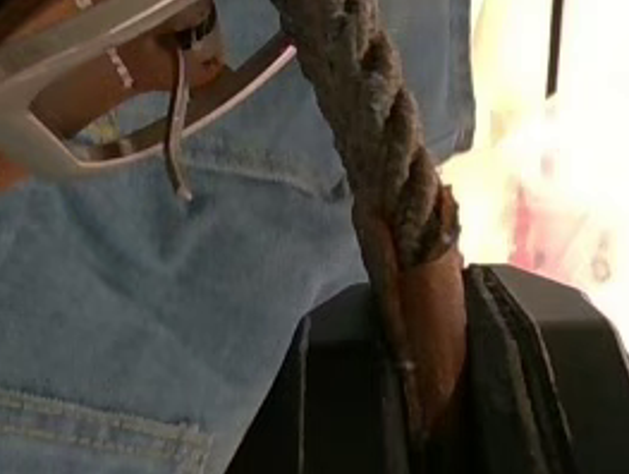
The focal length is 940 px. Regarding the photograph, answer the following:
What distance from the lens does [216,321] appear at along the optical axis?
29.2cm

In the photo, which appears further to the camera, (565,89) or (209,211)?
(565,89)

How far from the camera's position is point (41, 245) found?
0.763ft

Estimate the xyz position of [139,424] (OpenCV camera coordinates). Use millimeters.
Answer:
(-50, 53, 271)

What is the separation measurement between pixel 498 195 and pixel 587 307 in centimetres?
49.3

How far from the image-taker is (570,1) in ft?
2.263

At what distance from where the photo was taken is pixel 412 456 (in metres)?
0.070

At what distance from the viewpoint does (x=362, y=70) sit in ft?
0.233

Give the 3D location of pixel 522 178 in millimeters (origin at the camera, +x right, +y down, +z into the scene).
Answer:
(127, -36, 571)

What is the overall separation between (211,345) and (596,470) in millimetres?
236

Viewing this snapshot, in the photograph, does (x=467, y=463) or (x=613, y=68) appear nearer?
(x=467, y=463)

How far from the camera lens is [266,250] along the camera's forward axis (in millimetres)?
304

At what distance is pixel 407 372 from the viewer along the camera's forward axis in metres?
0.072

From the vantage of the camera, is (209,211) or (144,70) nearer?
(144,70)

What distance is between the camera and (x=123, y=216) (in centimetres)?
25.7
